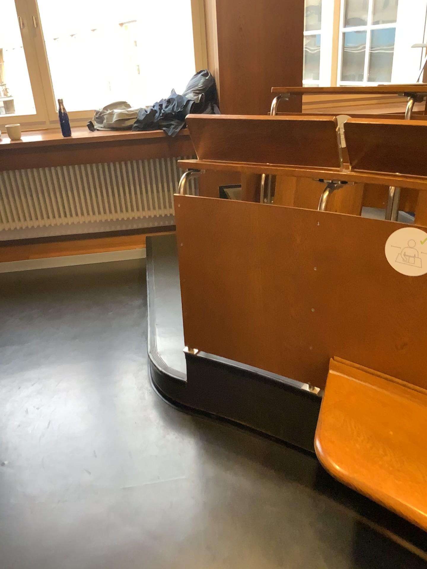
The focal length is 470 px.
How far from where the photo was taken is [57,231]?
13.0 feet

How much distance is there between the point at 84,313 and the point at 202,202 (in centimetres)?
165

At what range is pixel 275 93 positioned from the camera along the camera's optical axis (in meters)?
3.39

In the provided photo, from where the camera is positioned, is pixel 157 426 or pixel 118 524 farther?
pixel 157 426

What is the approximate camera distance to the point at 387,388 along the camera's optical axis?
1437 mm

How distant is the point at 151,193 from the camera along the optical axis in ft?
13.0

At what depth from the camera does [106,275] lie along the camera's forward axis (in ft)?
11.6

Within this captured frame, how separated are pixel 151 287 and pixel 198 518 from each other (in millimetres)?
1523

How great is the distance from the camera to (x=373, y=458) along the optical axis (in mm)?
1218

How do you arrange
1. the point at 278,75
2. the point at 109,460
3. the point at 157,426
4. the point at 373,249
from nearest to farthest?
1. the point at 373,249
2. the point at 109,460
3. the point at 157,426
4. the point at 278,75

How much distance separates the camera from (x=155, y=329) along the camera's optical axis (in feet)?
8.08

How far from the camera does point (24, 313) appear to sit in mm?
3068

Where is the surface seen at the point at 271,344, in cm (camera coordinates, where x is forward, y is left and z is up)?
(172, -21, -24)

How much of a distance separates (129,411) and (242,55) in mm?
2489

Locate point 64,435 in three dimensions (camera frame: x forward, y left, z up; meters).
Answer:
(2.03, 0.63, -0.68)

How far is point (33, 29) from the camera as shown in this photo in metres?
3.60

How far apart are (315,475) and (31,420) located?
1264 mm

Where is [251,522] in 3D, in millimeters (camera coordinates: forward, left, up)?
(1610, -132, -831)

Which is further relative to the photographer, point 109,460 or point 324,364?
point 109,460

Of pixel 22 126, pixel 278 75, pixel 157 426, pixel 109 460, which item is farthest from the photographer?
pixel 22 126

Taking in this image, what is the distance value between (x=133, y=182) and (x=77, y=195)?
46cm

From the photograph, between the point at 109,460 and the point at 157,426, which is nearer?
the point at 109,460

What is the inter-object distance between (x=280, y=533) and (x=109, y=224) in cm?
299
